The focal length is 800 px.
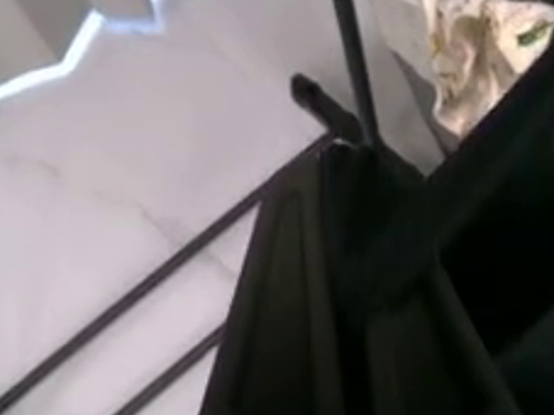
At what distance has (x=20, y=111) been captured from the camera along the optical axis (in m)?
1.43

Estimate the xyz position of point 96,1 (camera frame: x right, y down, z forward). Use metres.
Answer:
(-0.329, -0.377, 1.434)

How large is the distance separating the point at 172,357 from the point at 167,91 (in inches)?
19.45

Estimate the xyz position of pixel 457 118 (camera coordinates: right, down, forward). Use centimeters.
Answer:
(17.9, -8.8, 78.6)

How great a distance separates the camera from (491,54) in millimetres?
701

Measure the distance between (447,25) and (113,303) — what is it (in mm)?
698

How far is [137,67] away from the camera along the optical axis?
142.9 cm

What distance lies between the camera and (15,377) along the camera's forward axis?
1171 millimetres

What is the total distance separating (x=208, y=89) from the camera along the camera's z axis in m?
1.38

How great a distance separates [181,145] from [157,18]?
0.949ft

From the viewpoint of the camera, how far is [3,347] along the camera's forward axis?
119.9 cm

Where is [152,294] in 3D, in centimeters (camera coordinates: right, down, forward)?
(-18.8, 13.2, 119.6)

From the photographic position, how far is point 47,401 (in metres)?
1.14

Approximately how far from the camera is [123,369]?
114.2 centimetres

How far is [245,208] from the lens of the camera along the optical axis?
122.2 cm
